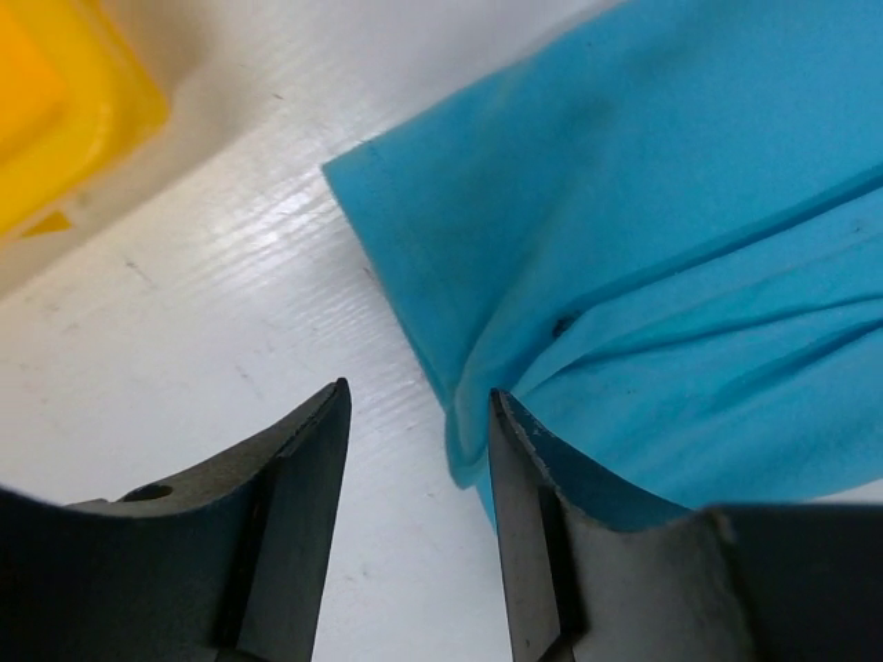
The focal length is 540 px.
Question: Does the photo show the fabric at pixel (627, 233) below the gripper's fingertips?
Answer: No.

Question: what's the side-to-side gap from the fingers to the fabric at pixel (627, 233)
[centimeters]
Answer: My estimate is 7.1 cm to the right.

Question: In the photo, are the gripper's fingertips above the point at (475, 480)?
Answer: Yes.

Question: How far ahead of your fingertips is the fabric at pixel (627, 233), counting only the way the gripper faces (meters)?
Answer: 0.066 m from the fingertips.

